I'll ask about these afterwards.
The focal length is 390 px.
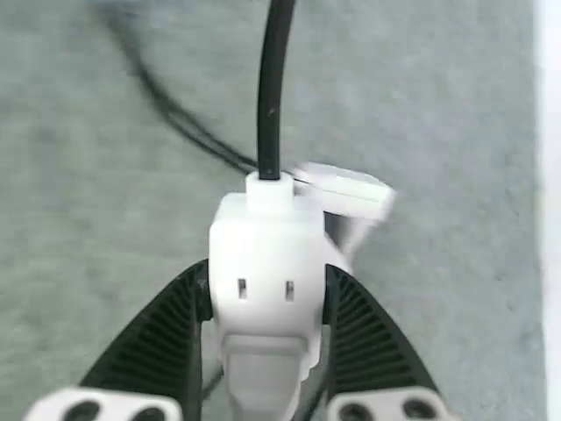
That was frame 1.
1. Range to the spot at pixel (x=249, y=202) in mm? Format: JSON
{"answer_mm": 114}
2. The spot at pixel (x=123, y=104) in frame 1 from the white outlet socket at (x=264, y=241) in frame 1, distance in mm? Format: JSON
{"answer_mm": 124}
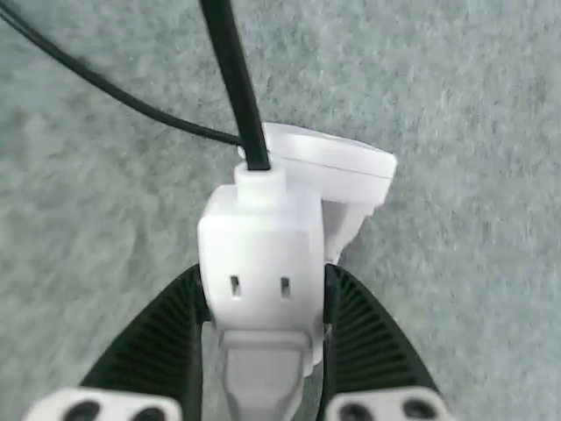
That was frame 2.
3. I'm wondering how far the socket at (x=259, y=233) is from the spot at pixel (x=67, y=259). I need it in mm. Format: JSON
{"answer_mm": 74}
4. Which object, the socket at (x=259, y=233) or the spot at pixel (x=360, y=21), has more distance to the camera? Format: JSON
{"answer": "spot at pixel (x=360, y=21)"}
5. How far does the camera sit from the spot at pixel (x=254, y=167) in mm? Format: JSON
{"answer_mm": 102}
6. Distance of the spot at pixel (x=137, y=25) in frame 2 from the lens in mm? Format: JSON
{"answer_mm": 131}
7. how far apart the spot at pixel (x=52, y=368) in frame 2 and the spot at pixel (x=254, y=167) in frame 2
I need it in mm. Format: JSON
{"answer_mm": 101}
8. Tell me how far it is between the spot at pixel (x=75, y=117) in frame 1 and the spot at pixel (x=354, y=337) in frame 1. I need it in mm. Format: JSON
{"answer_mm": 163}
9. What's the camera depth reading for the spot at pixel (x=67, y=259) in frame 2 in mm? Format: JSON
{"answer_mm": 132}
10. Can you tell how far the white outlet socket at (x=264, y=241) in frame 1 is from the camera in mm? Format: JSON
{"answer_mm": 111}
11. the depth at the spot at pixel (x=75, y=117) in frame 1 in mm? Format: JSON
{"answer_mm": 185}
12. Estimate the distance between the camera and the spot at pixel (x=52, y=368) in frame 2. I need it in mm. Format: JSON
{"answer_mm": 134}
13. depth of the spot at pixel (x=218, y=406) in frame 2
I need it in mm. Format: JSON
{"answer_mm": 164}
